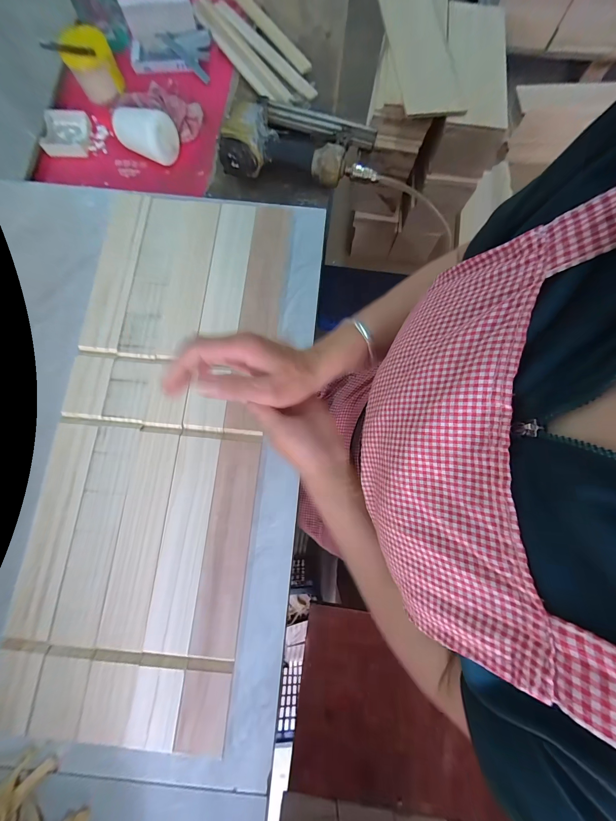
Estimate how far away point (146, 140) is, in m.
0.449
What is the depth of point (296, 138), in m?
0.432
